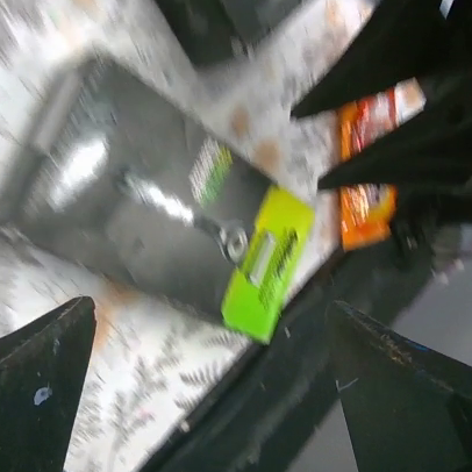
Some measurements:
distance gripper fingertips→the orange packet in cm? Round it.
30 cm away.
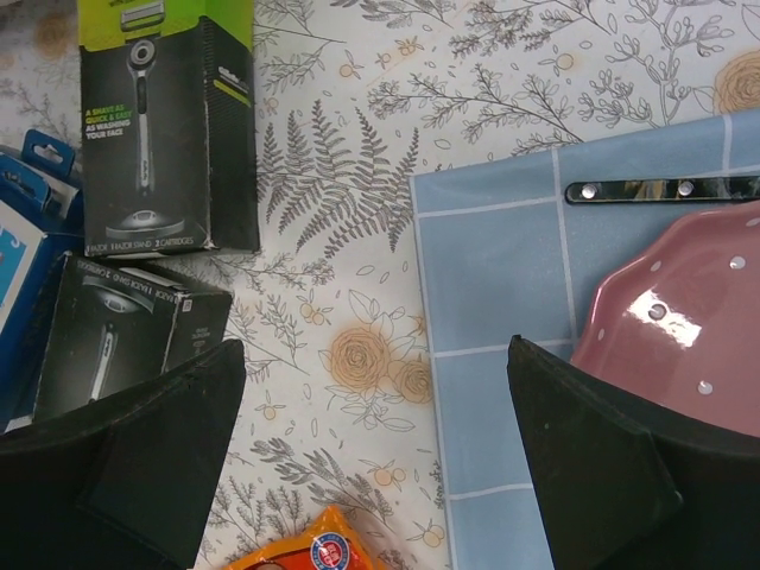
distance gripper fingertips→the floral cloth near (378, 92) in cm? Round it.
21 cm away.
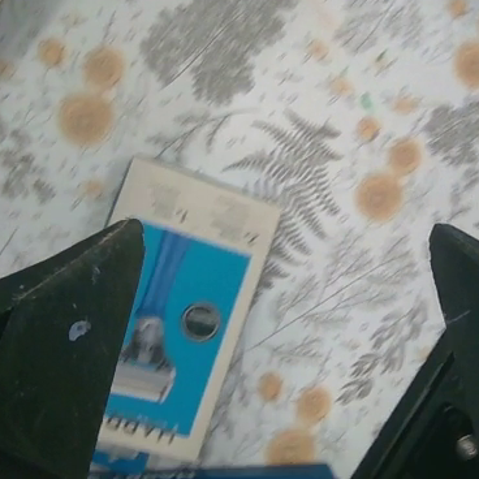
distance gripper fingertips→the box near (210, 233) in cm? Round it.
22 cm away.
